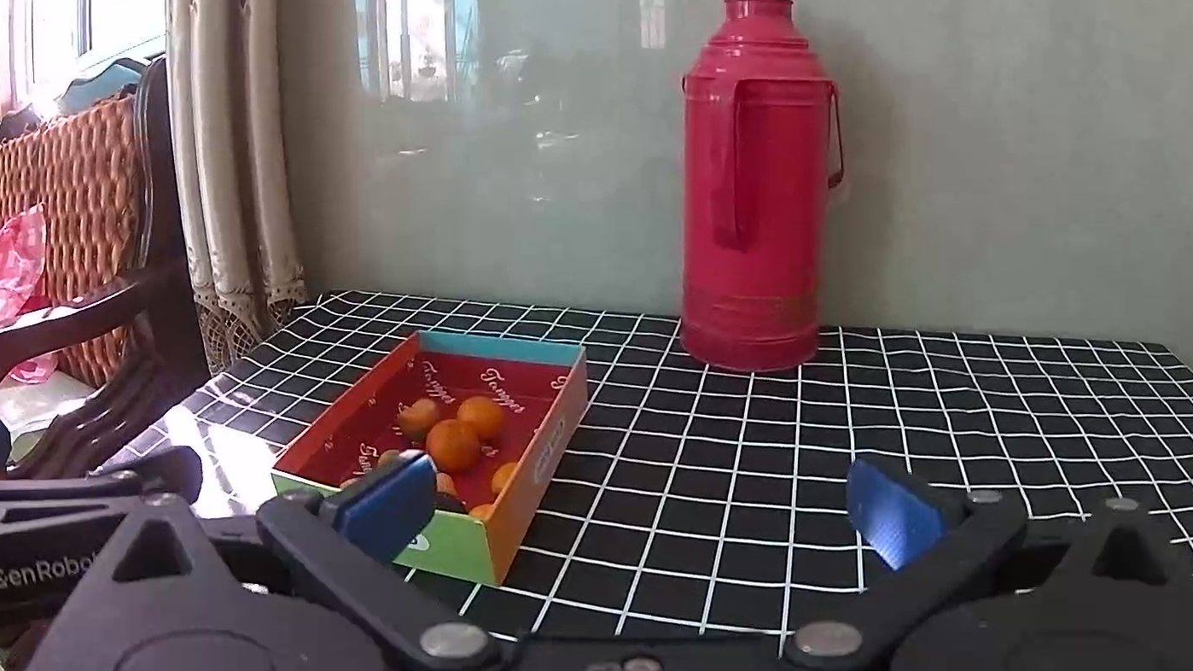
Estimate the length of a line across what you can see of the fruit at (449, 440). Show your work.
Real span ≈ 4.2 cm
Edges: (437, 422), (469, 469)
Apparent span = √((469 - 437)² + (469 - 422)²) = 57 px
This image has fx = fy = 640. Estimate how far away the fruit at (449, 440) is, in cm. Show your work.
Distance = focal length × real span / apparent span = 640 × 4.2 / 57 = 47.2 cm
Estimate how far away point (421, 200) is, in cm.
79.2
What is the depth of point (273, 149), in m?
0.73
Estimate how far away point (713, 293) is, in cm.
60.7
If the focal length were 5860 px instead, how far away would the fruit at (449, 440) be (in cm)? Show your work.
Distance = focal length × real span / apparent span = 5860 × 4.2 / 57 = 431.8 cm
